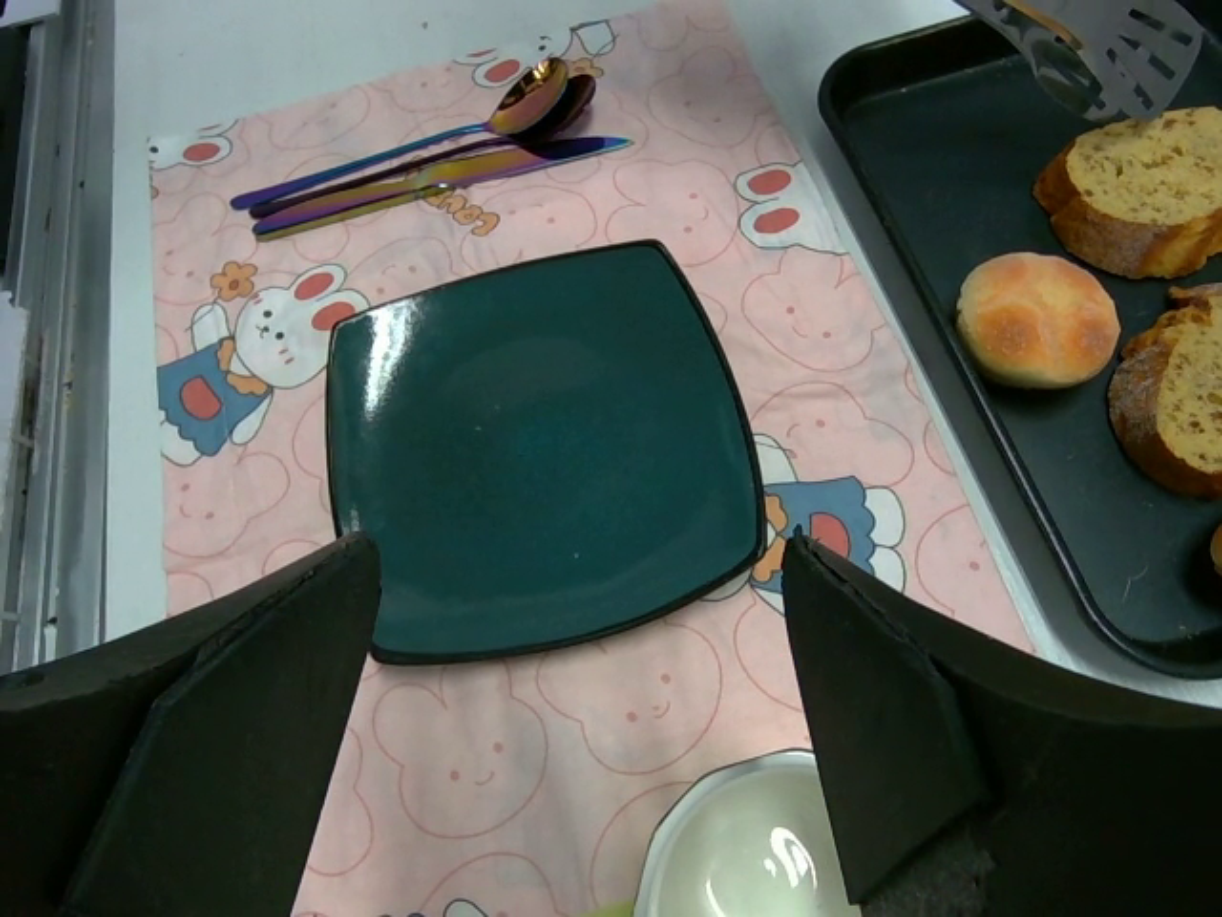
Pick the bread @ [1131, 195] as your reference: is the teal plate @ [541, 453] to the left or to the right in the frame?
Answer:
left
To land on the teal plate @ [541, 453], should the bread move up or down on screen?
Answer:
down
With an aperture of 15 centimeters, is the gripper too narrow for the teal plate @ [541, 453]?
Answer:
Yep.
